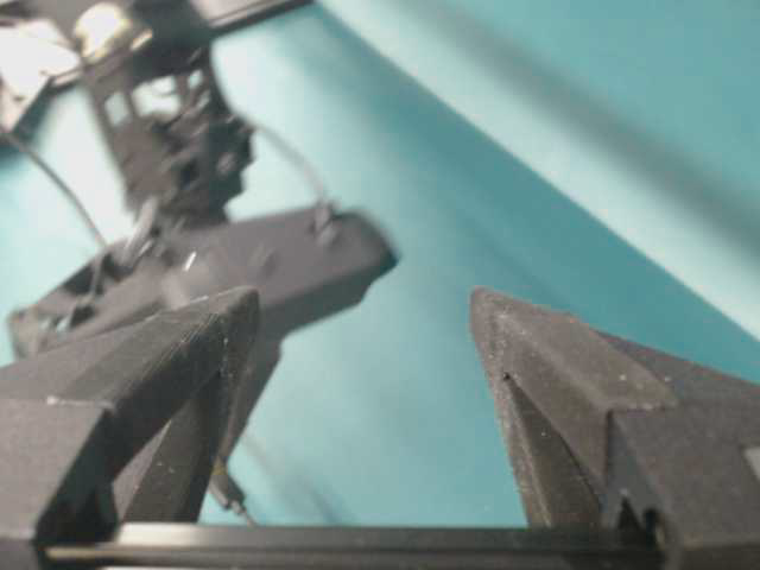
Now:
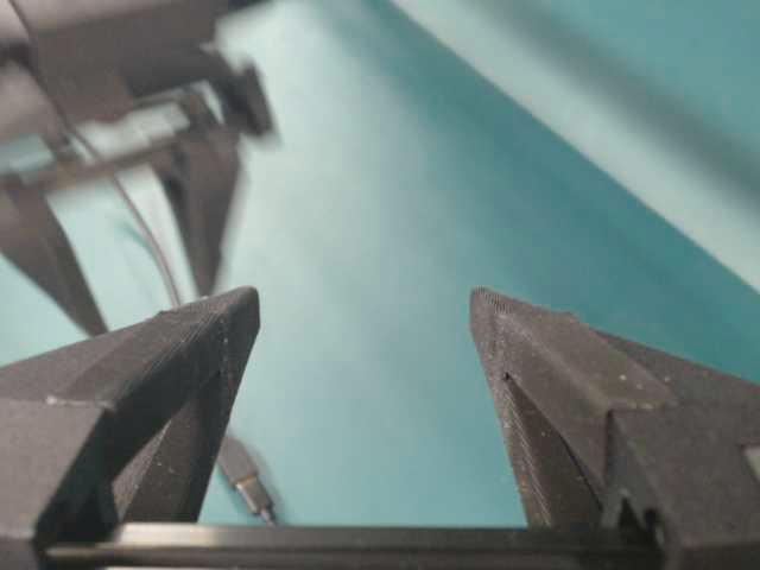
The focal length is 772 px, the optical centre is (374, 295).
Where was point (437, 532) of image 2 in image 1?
on the gripper
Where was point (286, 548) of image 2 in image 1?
on the gripper
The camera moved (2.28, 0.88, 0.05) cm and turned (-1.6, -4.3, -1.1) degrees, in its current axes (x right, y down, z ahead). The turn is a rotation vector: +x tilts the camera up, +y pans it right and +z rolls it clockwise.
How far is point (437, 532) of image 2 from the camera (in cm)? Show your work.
Same point in image 1: it moves with the camera, so can't triangulate
Depth by eye ≈ 7.0 cm
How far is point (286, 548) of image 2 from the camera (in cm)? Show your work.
Same point in image 1: it moves with the camera, so can't triangulate
Depth by eye ≈ 6.8 cm
